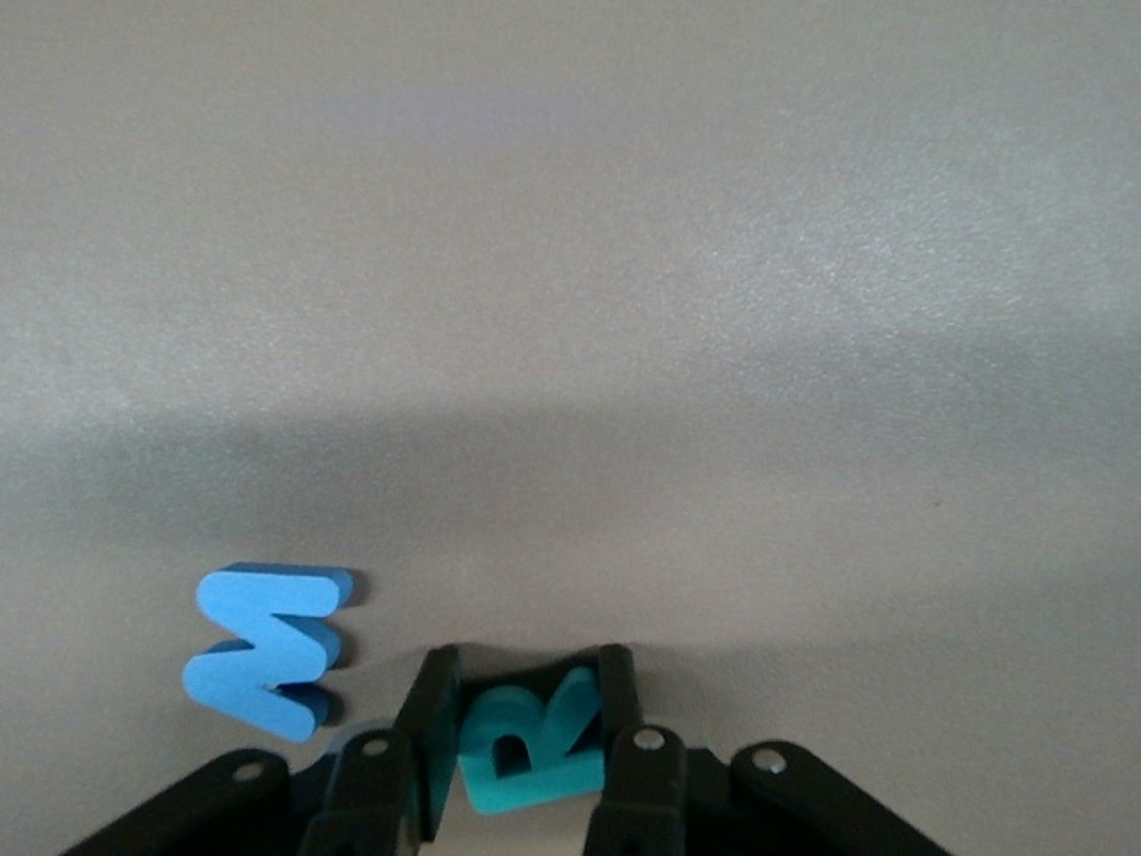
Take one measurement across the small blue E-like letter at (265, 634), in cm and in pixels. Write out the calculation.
Physical span ≈ 3.6 cm
Edges: (249, 723), (279, 565)
Apparent span = √((279 - 249)² + (723 - 565)²) = 161 px
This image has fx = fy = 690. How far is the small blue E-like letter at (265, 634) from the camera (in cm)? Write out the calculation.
Distance from the camera = focal length × physical span / apparent span = 690 × 3.6 / 161 = 15.4 cm
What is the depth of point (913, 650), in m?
0.155
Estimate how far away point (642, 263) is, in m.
0.152
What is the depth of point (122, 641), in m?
0.162
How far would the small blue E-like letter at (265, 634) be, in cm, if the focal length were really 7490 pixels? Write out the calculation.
Distance from the camera = focal length × physical span / apparent span = 7490 × 3.6 / 161 = 167.5 cm
